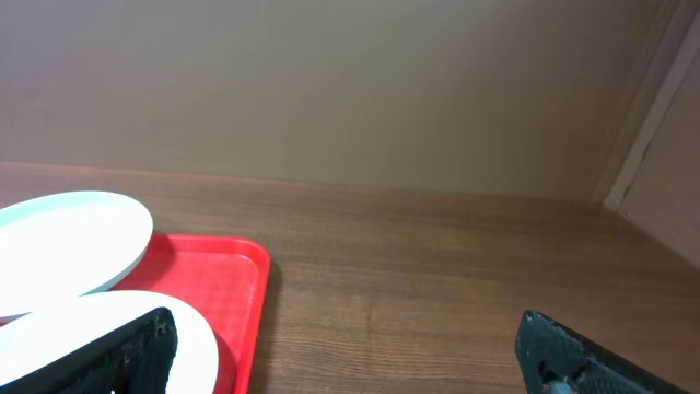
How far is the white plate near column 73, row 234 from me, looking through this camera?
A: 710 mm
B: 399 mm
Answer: B: 399 mm
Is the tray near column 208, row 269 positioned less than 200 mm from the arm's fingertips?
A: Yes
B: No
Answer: B: No
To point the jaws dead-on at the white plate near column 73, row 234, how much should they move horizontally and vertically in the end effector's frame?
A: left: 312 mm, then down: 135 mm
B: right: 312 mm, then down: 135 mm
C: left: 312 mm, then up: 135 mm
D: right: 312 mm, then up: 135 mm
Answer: A: left: 312 mm, then down: 135 mm
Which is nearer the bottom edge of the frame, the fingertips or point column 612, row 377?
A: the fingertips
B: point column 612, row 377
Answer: B: point column 612, row 377
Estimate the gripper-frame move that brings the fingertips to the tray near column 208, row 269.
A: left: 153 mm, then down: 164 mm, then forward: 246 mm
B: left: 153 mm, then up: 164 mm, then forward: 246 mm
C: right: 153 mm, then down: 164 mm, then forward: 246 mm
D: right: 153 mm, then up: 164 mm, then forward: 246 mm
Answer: A: left: 153 mm, then down: 164 mm, then forward: 246 mm
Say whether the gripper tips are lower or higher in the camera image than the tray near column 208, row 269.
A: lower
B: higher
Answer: A: lower
